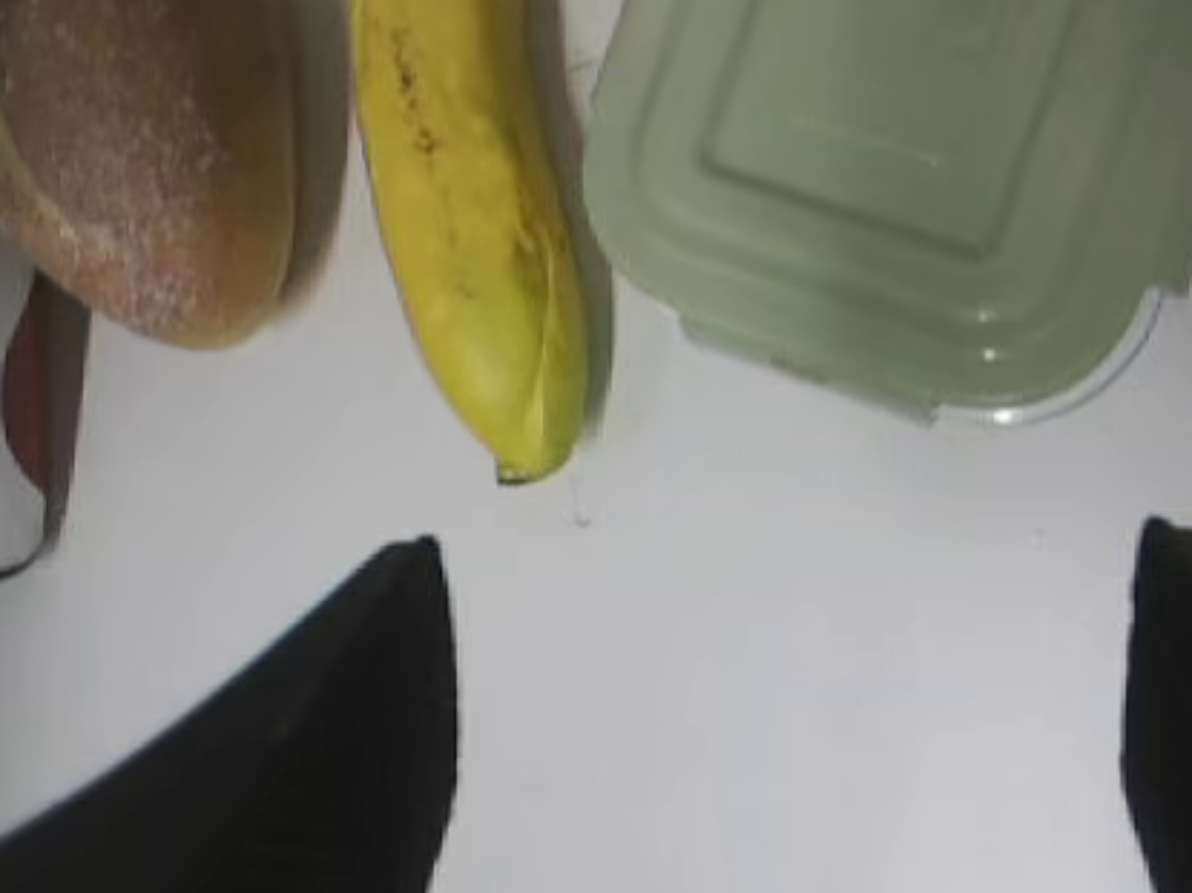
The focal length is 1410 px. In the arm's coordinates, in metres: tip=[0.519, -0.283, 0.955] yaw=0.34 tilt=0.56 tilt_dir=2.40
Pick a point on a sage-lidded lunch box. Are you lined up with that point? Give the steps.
Sage-lidded lunch box: at (980, 33)
Spot straight below the gripper: (998, 512)
Gap right in the image ≈ 0.005 m
Gap up in the image ≈ 0.081 m
Image right, in the arm's axes = (cos(yaw), sin(yaw)) = (cos(0.34), sin(0.34)) = (0.943, 0.333)
Image up, in the arm's axes = (-sin(yaw), cos(yaw)) = (-0.333, 0.943)
Move = gap right * image right + gap up * image up = 0.005 * (0.943, 0.333) + 0.081 * (-0.333, 0.943) = (-0.022, 0.078) m
New position = tip + move = (0.519, -0.283) + (-0.022, 0.078) = (0.497, -0.205) m
Distance to move = sqrt((-0.022)^2 + 0.078^2) = 0.081 m
Lined up (within 0.02 m)? 0.081 >= 0.02, so no
